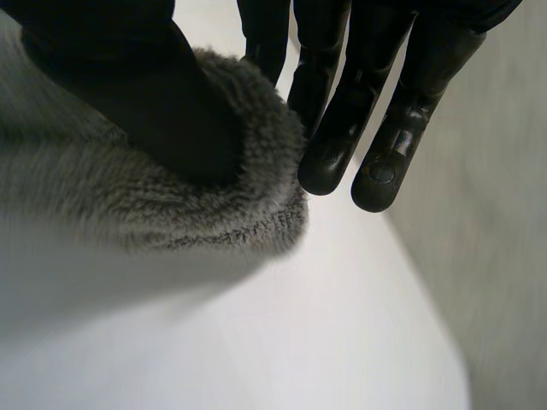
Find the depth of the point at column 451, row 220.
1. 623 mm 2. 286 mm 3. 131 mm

1

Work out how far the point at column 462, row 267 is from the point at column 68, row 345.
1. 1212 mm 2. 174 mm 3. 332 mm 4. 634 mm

4

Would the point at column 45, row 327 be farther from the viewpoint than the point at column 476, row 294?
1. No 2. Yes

1

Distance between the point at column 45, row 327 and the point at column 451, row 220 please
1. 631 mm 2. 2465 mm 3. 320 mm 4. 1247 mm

1

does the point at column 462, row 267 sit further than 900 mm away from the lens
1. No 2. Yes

1

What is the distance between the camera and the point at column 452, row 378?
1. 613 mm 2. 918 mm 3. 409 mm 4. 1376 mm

1

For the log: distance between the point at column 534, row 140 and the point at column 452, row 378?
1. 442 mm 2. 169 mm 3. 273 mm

1

